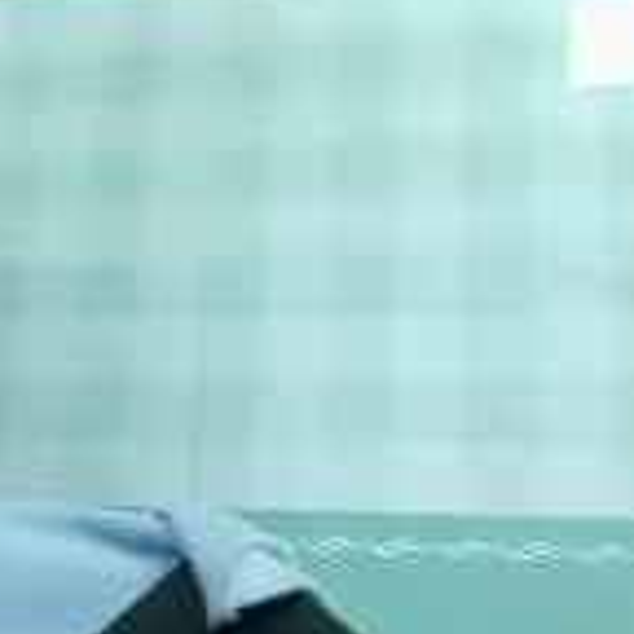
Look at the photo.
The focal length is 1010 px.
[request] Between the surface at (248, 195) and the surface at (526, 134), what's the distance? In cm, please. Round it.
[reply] ~18 centimeters.
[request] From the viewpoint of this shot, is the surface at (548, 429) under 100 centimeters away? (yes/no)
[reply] Yes.
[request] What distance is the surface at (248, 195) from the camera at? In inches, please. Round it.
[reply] ~26 inches.
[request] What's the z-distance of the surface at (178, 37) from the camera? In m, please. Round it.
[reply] ~0.70 meters.
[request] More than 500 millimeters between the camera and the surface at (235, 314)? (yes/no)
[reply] Yes.
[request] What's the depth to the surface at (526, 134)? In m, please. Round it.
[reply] ~0.65 meters.
